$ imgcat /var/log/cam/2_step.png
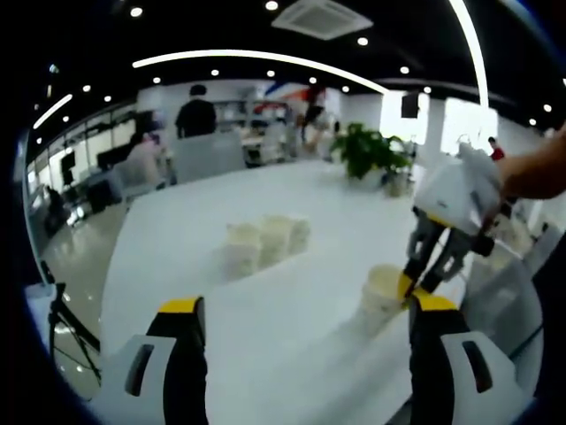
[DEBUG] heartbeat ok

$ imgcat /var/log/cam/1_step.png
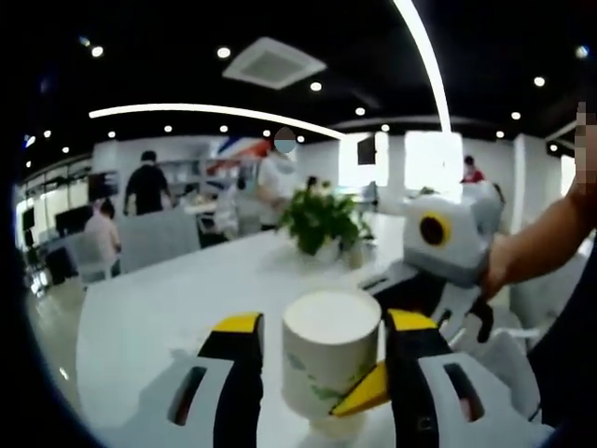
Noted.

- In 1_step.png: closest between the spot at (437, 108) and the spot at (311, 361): the spot at (311, 361)
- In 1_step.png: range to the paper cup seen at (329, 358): 3 in
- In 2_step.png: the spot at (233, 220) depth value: 22 in
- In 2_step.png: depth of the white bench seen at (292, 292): 13 in
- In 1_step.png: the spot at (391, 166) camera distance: 213 in
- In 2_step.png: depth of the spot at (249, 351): 9 in
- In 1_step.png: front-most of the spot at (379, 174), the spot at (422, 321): the spot at (422, 321)
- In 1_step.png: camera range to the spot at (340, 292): 4 in
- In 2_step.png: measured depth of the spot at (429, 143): 170 in
